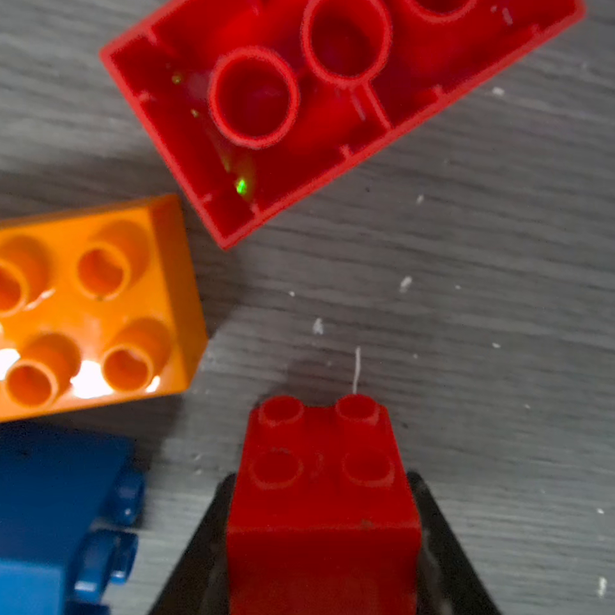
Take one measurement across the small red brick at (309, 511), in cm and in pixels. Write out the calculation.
True size ≈ 3.1 cm
Edges: (230, 511), (418, 511)
Size in pixels = 418 - 230 = 188 px
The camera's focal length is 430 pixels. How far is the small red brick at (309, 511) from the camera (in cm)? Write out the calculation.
Depth = focal length × true size / size in pixels = 430 × 3.1 / 188 = 7.1 cm
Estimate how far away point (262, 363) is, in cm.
9.3
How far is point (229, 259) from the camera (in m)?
0.088
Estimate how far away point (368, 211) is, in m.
0.087
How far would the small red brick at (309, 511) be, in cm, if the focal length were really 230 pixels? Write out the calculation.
Depth = focal length × true size / size in pixels = 230 × 3.1 / 188 = 3.8 cm
